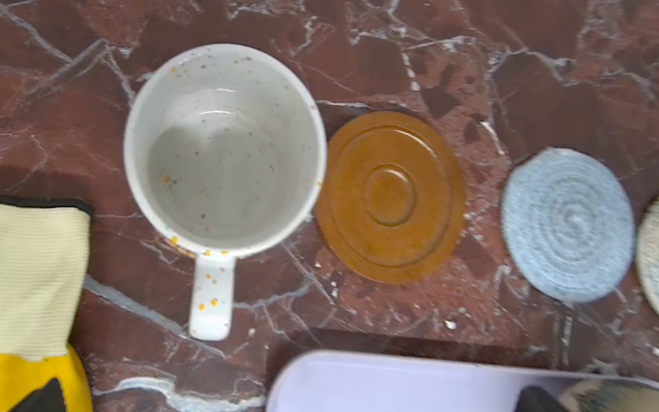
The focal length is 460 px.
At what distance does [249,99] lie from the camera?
0.248m

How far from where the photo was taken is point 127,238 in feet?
0.923

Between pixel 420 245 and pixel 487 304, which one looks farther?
pixel 487 304

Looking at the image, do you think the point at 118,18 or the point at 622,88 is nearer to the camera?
the point at 118,18

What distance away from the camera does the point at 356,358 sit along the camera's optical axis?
12.02 inches

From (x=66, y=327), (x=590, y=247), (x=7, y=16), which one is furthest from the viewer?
(x=590, y=247)

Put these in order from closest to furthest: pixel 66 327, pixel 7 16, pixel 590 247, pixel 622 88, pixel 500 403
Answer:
pixel 66 327, pixel 7 16, pixel 500 403, pixel 590 247, pixel 622 88

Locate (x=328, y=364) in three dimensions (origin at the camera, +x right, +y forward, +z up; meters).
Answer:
(-0.003, 0.309, -0.093)

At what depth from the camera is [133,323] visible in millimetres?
281

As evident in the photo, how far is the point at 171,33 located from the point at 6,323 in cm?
18.6

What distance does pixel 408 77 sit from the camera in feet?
1.119

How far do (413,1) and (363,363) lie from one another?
0.245 metres

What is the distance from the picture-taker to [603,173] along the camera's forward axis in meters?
0.376

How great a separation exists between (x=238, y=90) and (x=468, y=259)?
204 millimetres

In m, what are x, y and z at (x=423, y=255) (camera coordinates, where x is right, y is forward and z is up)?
(0.062, 0.327, -0.030)

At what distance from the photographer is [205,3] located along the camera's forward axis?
0.987 feet

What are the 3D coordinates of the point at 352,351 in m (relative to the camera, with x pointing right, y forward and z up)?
(0.013, 0.320, -0.088)

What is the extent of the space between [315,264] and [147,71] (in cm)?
16.3

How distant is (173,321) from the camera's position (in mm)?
288

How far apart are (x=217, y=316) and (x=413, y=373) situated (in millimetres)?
170

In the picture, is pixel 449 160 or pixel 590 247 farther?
pixel 590 247

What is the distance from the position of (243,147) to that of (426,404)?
0.200 m

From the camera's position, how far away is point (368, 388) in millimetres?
317
